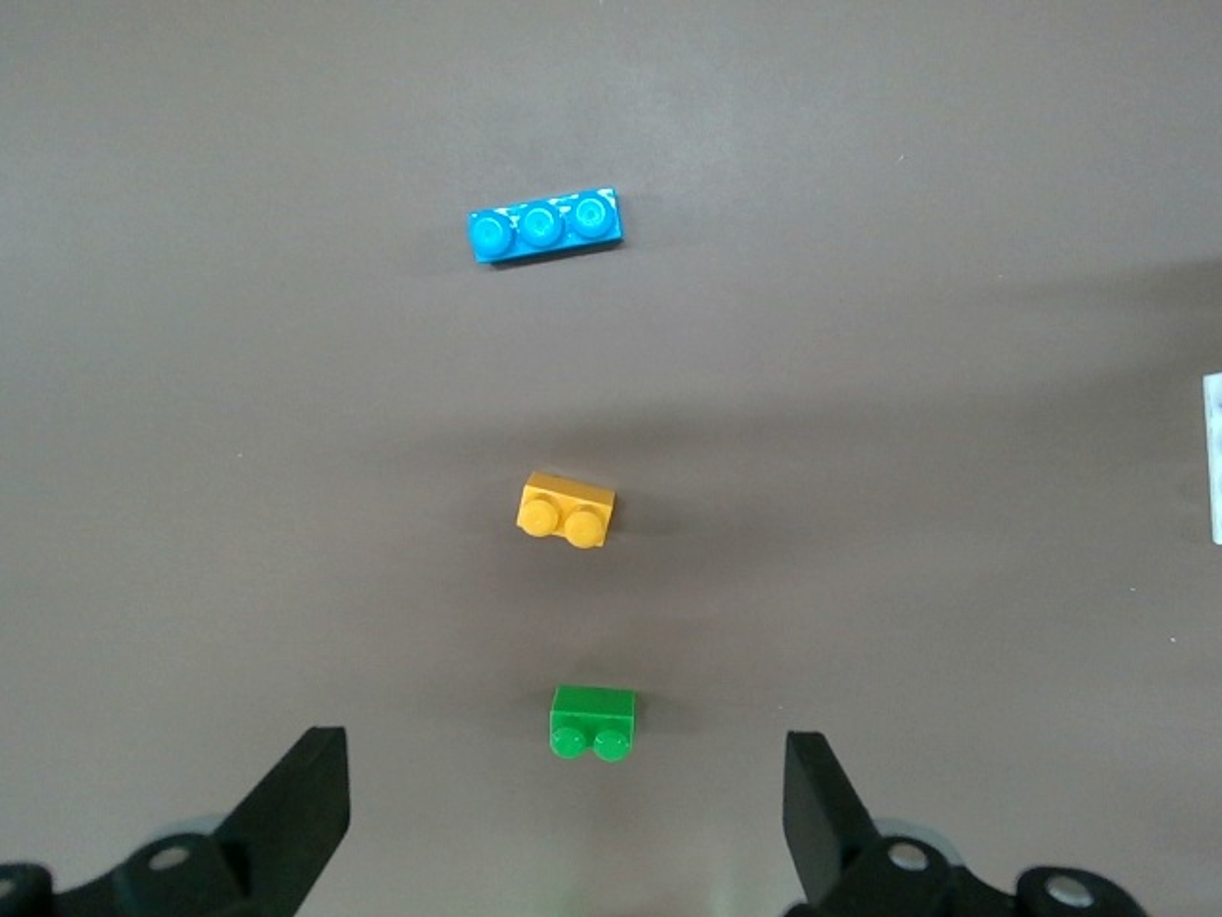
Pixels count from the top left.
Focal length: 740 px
Jaw opening for the green two-stud brick at <592, 721>? Use cm. Round it. Digits only.
6

If you measured the yellow block with a tape, what would you get along its longest side? Use cm. Round it. Digits only.
6

What's the yellow block's width? Use cm. Round it. Digits only.
4

distance camera the blue three-stud brick at <545, 228>
Use cm. Round it. Digits only.
45

